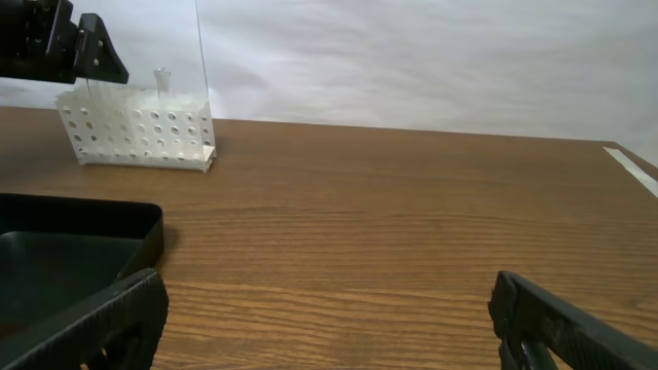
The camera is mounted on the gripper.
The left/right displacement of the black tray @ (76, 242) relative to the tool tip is 25.8 cm to the left.
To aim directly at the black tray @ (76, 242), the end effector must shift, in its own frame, down.
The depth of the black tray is 33.7 cm.
